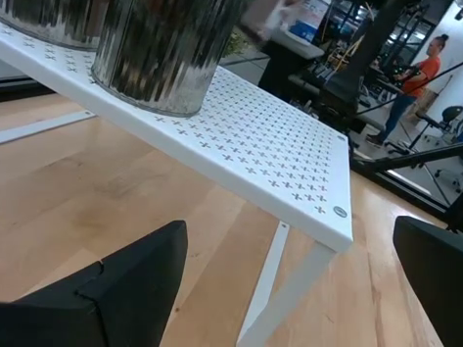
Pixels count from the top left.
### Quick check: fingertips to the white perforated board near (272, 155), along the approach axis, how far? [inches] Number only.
5

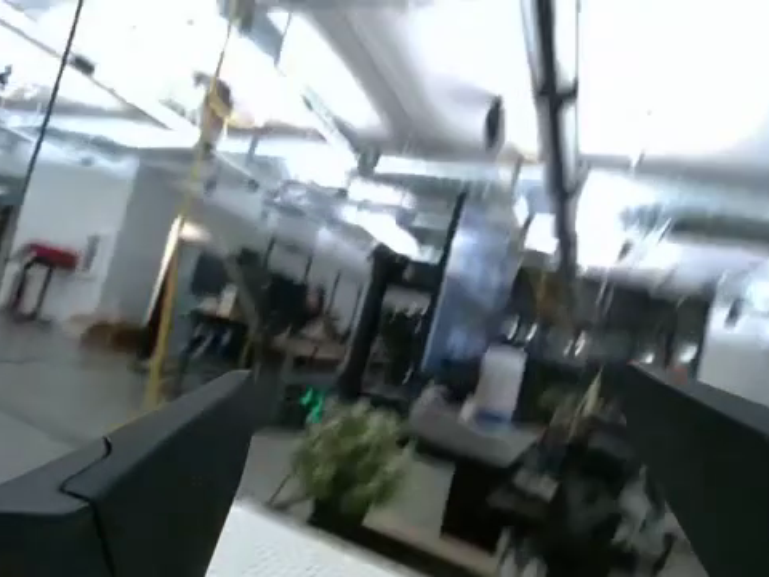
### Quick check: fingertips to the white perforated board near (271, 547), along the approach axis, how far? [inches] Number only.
9

